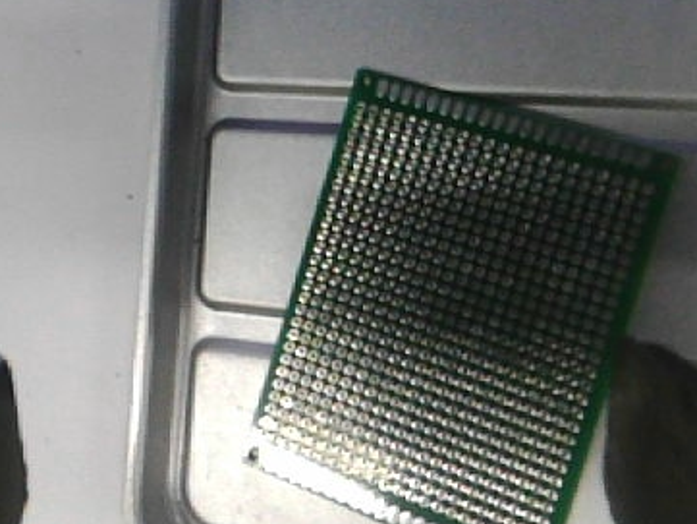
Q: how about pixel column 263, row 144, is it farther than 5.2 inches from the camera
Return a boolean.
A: True
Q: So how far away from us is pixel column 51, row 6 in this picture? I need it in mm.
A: 204 millimeters.
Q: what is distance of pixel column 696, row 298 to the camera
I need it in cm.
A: 17.2 centimeters.
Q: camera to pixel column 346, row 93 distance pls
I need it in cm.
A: 18.6 centimeters.
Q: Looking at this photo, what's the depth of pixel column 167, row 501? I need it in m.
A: 0.200 meters.
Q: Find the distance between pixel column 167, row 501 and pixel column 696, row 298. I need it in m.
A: 0.110 meters.
